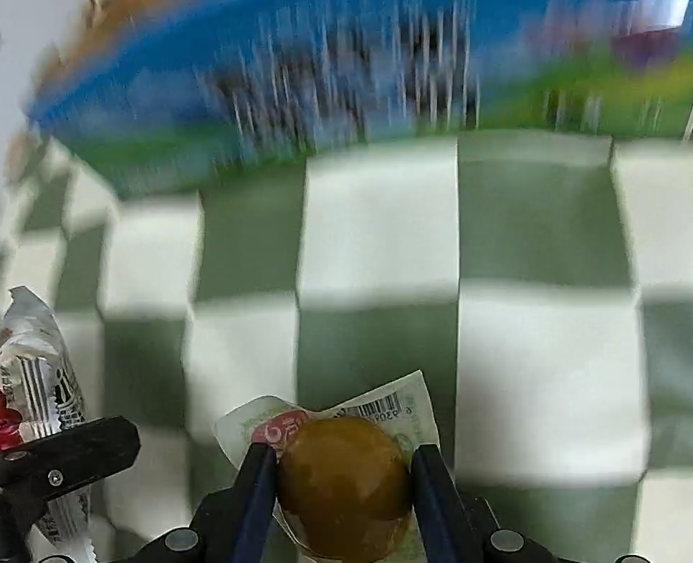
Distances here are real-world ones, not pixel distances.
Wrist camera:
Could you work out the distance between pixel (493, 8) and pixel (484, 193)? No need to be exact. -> about 9 centimeters
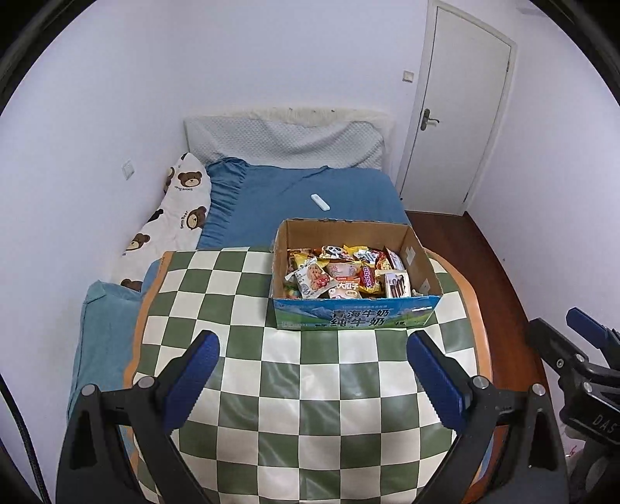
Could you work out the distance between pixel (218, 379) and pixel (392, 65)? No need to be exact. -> about 190 centimeters
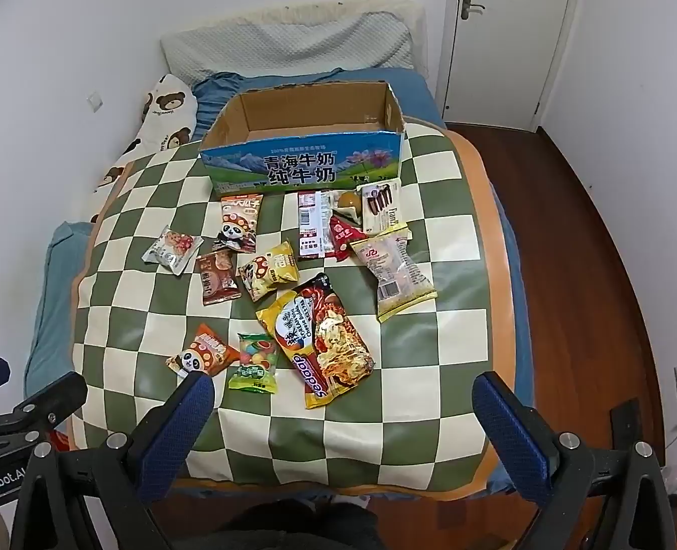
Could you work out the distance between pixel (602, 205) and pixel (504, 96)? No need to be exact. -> about 102 centimeters
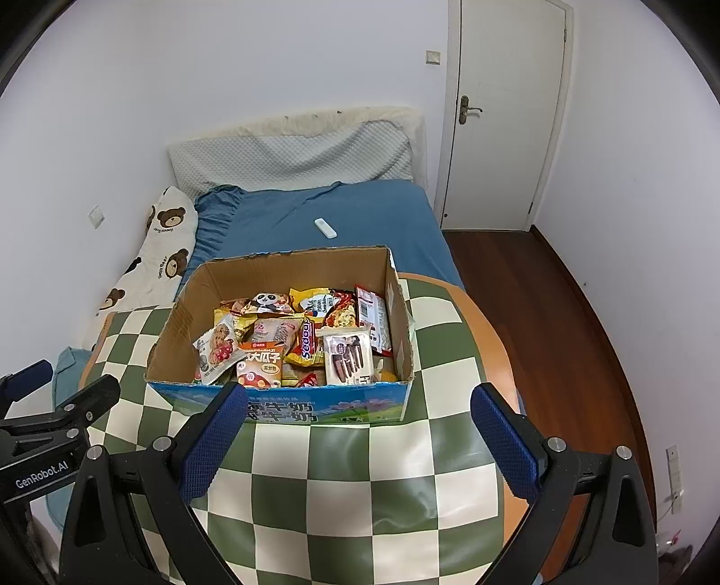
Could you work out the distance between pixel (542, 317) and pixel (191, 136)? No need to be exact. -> about 238 centimeters
